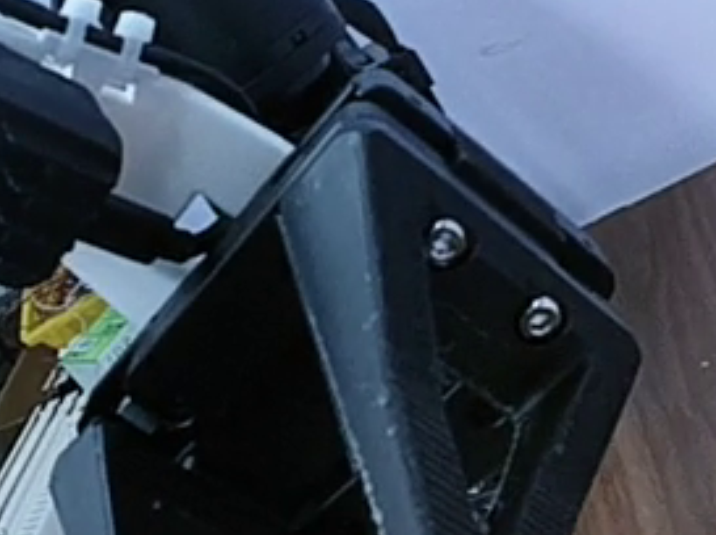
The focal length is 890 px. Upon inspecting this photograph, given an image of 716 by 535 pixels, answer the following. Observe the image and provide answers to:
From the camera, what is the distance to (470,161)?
0.154 meters

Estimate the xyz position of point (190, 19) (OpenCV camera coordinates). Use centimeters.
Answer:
(-4.2, -6.3, 21.6)

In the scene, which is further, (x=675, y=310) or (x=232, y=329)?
(x=675, y=310)

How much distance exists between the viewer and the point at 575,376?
0.457 ft

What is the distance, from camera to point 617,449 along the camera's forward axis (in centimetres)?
49.1

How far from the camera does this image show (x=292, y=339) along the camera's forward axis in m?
0.158

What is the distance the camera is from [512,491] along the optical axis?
12.0 centimetres

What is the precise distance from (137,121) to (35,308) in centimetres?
93.3

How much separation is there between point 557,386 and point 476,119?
1.904 ft

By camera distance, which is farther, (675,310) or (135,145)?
(675,310)

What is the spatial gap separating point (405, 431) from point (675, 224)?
0.570 metres

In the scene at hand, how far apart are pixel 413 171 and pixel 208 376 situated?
5.8 cm

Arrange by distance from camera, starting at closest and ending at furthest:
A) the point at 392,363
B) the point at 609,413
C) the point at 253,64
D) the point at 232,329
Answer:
the point at 392,363 → the point at 609,413 → the point at 232,329 → the point at 253,64

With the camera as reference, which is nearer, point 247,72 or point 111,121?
point 111,121

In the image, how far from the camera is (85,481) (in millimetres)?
157

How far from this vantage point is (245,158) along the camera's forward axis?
0.563 feet

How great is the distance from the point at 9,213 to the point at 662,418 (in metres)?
0.431

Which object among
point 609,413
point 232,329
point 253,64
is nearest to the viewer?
point 609,413

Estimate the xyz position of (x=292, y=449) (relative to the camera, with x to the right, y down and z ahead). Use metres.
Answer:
(-0.012, 0.035, 0.169)

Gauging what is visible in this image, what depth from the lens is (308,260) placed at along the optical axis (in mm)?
131

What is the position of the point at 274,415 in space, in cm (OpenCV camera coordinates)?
(-1.5, 2.8, 16.5)

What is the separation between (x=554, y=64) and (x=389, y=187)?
58.4 centimetres

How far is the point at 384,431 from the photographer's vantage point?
10.5 centimetres
